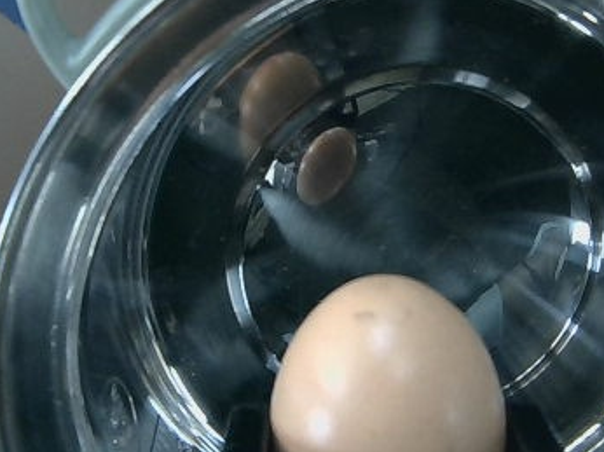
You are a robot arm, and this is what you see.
Of the two, the spot at (412, 121) and the spot at (447, 407), which one is farther back?
A) the spot at (447, 407)
B) the spot at (412, 121)
-> B
Depth reading at the spot at (571, 259)?
A) 1153 mm
B) 299 mm
C) 469 mm
D) 736 mm
-> B
How far from the spot at (571, 259) is the spot at (412, 121)?
A) 165 mm
B) 80 mm
-> B
Find the depth of the spot at (248, 311).
A) 428 mm
B) 296 mm
C) 205 mm
-> B
Now find how far the spot at (447, 407) is from the spot at (248, 311).
A) 165 mm
B) 97 mm
C) 282 mm
-> A
